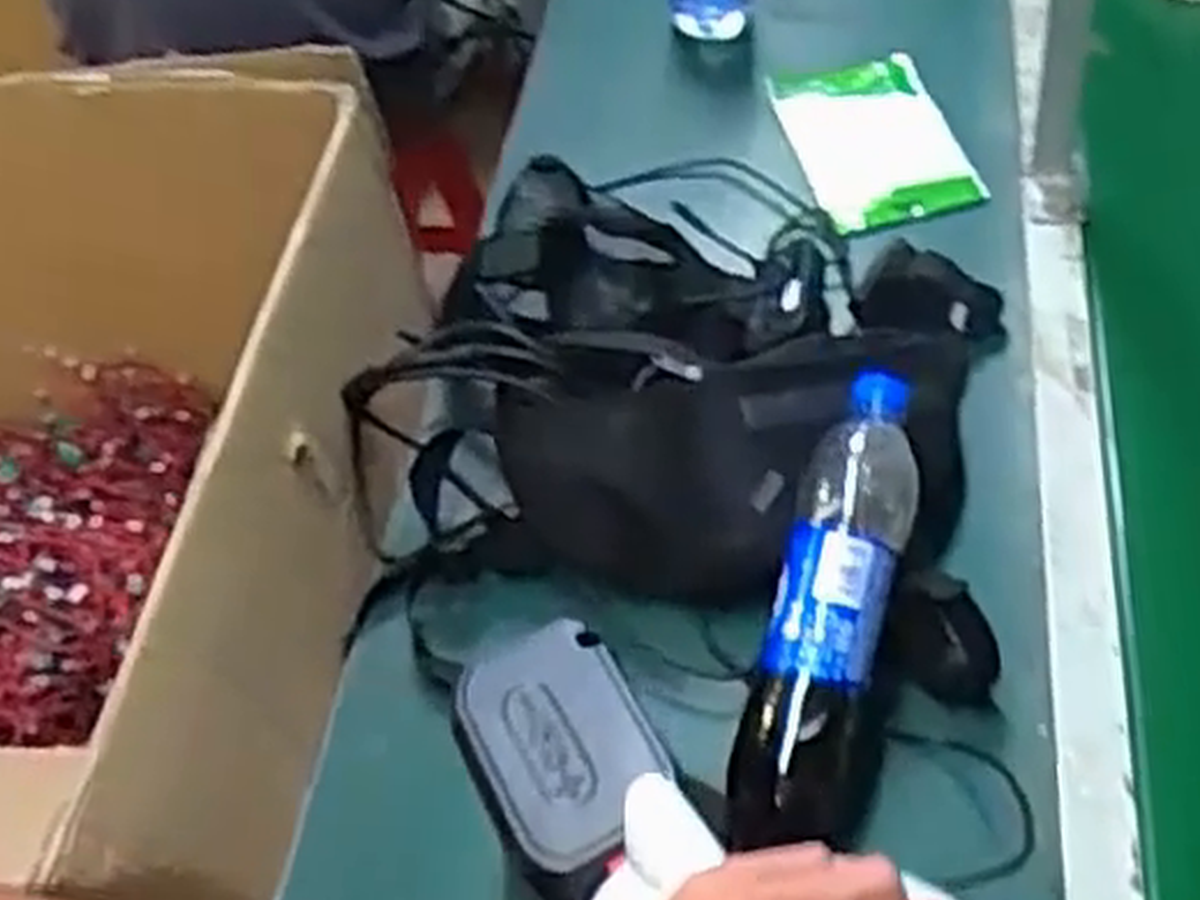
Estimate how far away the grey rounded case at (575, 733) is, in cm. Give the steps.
Opposite edges: (485, 650), (605, 866)
Real span ≈ 10.7 cm
Apparent span = sqrt((605 - 485)^2 + (866 - 650)^2) = 247 px
Focal length ≈ 1430 px
Depth = focal length * real span / apparent span = 1430 * 10.7 / 247 = 61.9 cm
